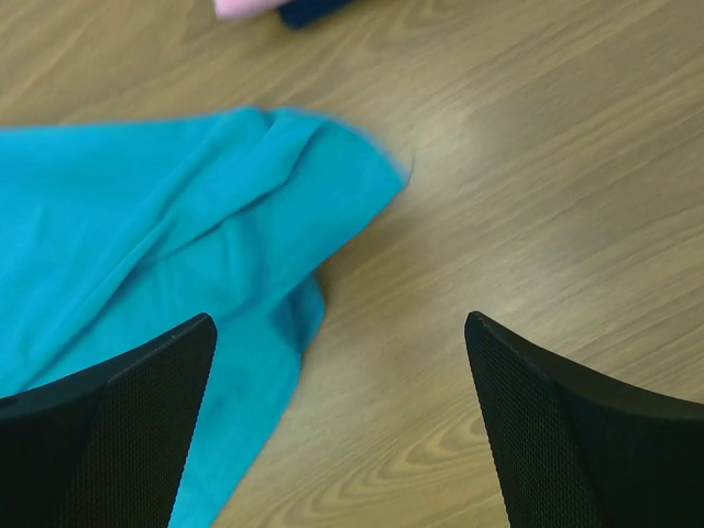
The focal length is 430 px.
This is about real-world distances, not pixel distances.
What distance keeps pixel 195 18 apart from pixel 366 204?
135 mm

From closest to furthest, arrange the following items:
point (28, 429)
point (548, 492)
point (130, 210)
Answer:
point (28, 429)
point (548, 492)
point (130, 210)

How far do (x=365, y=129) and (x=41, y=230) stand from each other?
7.64 inches

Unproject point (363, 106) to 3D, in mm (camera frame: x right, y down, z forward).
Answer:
(4, -85, 229)

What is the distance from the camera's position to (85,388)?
0.277 feet

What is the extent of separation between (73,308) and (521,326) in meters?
0.258

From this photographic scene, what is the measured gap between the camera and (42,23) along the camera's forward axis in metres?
0.232

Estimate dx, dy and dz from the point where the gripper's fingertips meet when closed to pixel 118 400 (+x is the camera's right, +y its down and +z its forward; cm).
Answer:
(-4.3, 0.8, -6.1)

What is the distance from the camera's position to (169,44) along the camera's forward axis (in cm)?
23.0

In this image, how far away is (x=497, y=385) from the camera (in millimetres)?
114

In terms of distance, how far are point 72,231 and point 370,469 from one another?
221 millimetres

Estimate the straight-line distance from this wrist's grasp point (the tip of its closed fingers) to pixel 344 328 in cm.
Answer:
9.7

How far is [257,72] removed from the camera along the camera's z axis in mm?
229

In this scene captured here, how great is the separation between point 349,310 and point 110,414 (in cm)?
16.5

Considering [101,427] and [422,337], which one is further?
[422,337]

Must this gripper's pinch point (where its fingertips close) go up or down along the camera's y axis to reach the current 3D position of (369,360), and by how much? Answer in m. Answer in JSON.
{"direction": "down", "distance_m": 0.034}

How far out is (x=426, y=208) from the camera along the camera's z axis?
0.234 m

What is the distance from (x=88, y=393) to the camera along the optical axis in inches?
3.21

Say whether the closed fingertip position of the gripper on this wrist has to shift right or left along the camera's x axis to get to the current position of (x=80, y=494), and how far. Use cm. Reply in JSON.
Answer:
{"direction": "left", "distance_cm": 4.3}

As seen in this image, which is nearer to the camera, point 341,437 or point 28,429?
point 28,429

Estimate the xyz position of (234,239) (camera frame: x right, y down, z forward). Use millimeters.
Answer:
(-67, -15, 240)

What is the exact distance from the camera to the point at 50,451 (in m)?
0.069

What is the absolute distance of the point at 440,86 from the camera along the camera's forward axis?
0.740ft

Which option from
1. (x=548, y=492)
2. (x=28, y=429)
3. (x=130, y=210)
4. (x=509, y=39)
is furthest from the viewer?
(x=130, y=210)

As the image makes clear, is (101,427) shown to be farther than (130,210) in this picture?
No

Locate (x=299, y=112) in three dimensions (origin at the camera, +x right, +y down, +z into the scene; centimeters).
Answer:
(-3.0, -8.2, 23.1)

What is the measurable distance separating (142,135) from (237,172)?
0.056 metres
